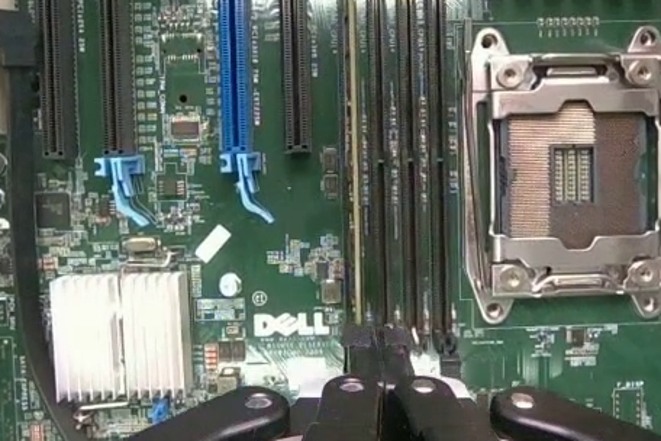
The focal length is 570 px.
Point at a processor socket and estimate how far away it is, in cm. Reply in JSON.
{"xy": [570, 163], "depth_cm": 19.9}
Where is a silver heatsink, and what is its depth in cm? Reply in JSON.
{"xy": [122, 338], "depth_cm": 19.3}
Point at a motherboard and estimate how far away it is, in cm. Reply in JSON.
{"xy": [383, 124], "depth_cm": 19.8}
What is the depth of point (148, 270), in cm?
20.0
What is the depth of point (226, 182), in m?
0.200
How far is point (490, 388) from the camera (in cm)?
20.3
